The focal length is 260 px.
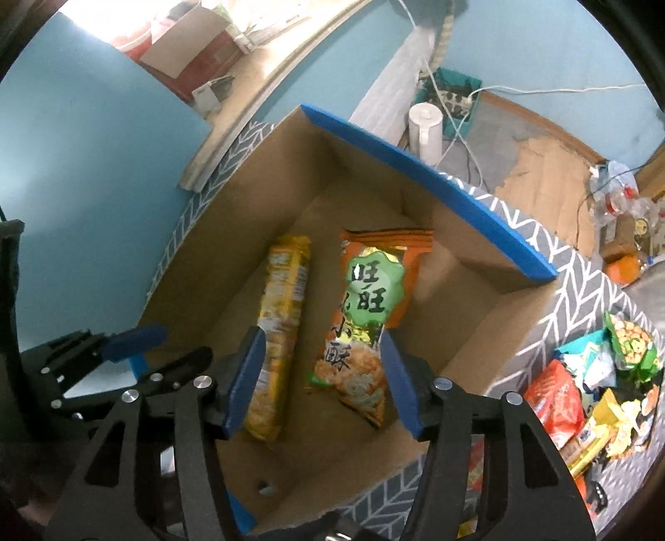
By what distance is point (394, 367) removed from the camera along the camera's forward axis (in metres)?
0.095

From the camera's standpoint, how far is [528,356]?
172 millimetres

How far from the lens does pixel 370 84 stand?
597mm

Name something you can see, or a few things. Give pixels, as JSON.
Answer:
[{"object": "grey herringbone cloth", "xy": [582, 275]}]

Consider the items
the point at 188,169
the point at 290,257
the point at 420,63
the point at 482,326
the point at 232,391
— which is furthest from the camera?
the point at 420,63

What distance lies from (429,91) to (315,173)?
105.2 cm

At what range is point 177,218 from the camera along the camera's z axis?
0.364 m

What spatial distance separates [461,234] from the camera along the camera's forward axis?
0.163m

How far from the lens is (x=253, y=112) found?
1.123 feet

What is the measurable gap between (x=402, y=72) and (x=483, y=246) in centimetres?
90.7

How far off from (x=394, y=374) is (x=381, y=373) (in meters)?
0.097

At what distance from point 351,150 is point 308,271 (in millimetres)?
129

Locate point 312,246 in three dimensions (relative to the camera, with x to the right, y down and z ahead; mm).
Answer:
(-10, -23, 269)

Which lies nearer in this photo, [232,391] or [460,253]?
[232,391]

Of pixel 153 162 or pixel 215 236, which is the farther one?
pixel 153 162

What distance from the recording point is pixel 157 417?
60mm

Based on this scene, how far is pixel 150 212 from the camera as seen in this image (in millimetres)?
318

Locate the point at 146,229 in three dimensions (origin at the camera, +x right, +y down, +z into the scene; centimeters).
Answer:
(-27.0, -6.1, 32.6)
